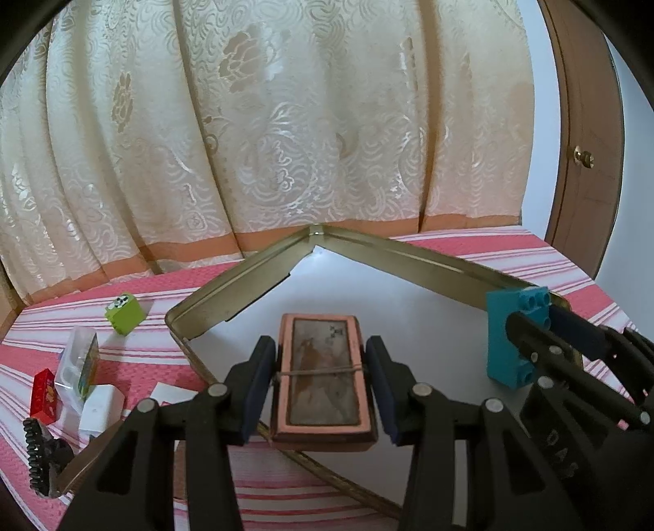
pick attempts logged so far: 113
Has the shallow gold metal tray at x=245, y=281 got more than 420 mm of space between it and the camera? Write 1 for yes and 0 for no. Answer: 0
Is it the point at x=410, y=373 or the point at x=366, y=360 that's closer to the camera? Answer: point at x=410, y=373
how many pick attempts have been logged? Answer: 113 pick attempts have been logged so far.
Okay, the pink-edged rectangular box at x=322, y=380 versus the green block at x=124, y=312: which one's closer to the camera? Answer: pink-edged rectangular box
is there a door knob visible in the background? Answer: yes, on the brown door
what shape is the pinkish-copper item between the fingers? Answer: rectangular box shape
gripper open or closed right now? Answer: partly open, around an item
Is it the cream curtain at x=285, y=122 or the point at x=316, y=489 that's farther from the camera? Answer: cream curtain at x=285, y=122
